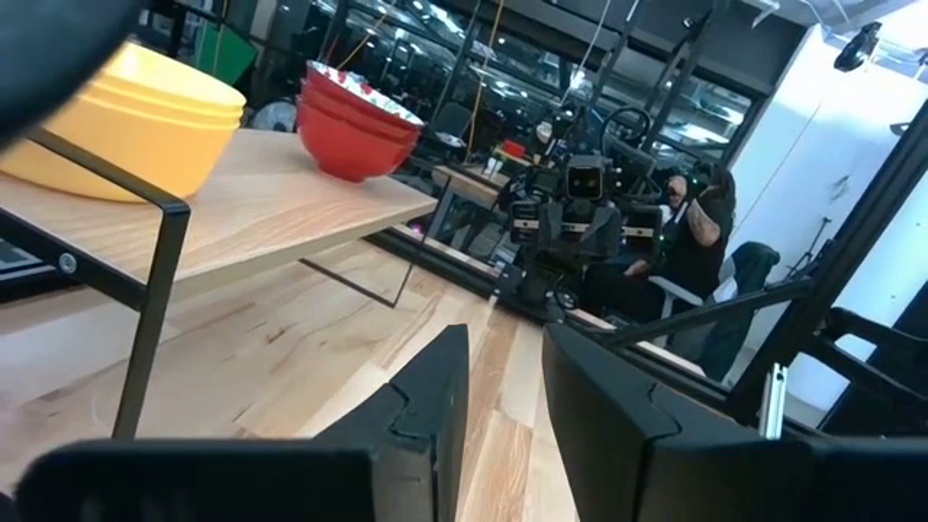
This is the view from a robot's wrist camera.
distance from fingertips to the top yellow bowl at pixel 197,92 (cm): 21
